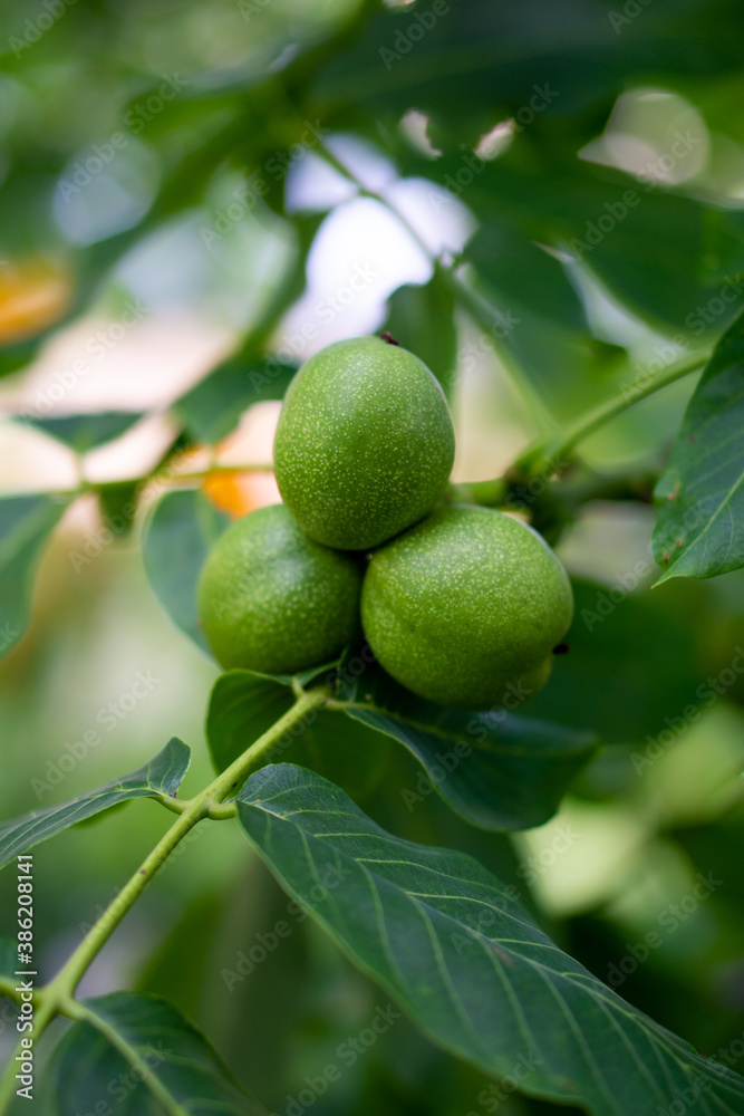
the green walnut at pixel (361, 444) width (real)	3.9 cm.
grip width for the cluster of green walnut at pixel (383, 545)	7.9 cm.
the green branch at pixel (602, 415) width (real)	0.5 cm.
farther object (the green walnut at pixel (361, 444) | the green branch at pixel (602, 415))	The green branch.
